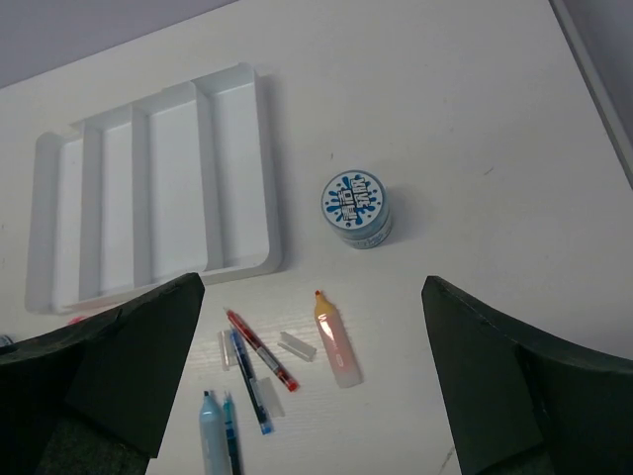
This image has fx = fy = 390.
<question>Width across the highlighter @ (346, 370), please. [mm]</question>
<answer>26 mm.</answer>
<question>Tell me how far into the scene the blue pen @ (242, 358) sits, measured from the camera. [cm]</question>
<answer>42.8 cm.</answer>
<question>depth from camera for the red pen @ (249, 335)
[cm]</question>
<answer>43.1 cm.</answer>
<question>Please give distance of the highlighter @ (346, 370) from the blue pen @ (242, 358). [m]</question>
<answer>0.117 m.</answer>
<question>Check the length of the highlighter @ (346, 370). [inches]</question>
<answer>4.1 in.</answer>
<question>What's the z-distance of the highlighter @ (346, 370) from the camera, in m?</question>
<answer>0.396 m.</answer>
